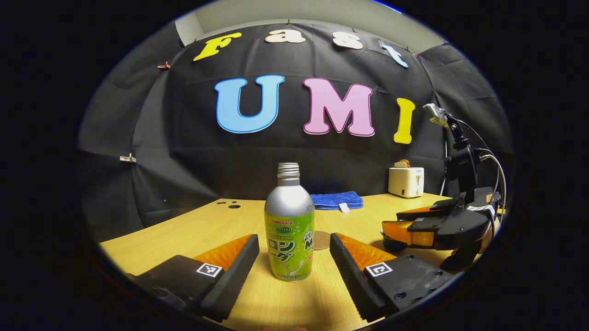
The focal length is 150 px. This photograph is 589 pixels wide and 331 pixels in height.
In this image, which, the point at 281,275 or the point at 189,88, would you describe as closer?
the point at 281,275

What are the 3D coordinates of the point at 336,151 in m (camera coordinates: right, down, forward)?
(0.191, -0.083, 0.649)

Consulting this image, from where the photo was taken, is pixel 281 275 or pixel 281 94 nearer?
pixel 281 275

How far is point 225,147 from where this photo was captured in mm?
598

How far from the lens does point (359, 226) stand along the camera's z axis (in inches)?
14.64

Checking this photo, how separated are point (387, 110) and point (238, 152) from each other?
2.613 ft

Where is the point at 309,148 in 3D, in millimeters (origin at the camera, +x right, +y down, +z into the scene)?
(65, -93, 634)

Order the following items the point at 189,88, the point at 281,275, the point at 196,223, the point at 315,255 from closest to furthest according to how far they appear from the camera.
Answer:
the point at 281,275
the point at 315,255
the point at 196,223
the point at 189,88

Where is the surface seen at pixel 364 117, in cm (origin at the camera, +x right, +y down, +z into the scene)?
(33.4, -27.3, 61.2)

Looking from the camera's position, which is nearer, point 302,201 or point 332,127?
point 302,201

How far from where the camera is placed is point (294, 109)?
1.921 feet

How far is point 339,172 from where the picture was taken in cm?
66.8

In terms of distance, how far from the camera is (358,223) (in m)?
0.40

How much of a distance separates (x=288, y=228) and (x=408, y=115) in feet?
3.01

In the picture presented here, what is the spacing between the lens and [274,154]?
0.62m

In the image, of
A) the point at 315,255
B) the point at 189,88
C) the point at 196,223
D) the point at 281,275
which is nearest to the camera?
the point at 281,275

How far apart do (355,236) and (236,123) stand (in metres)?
0.63

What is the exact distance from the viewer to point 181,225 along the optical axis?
1.094 feet

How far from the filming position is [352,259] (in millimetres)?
93

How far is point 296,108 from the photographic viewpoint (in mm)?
585

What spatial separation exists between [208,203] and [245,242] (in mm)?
658

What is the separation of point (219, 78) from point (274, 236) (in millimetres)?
774

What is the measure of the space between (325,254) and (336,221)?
7.67 inches
